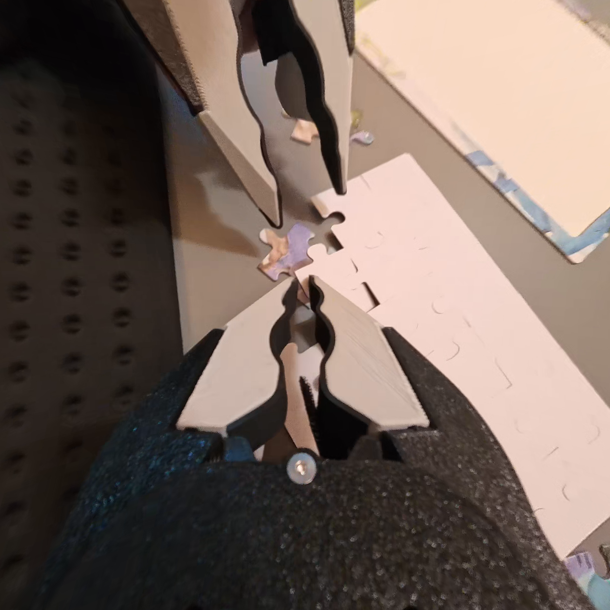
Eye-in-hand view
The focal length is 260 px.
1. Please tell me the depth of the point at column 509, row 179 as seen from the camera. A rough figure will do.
8 inches
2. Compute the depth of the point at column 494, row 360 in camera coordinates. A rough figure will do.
7 inches
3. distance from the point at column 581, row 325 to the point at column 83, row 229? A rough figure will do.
13 inches
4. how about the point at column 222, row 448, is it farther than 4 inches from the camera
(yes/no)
no
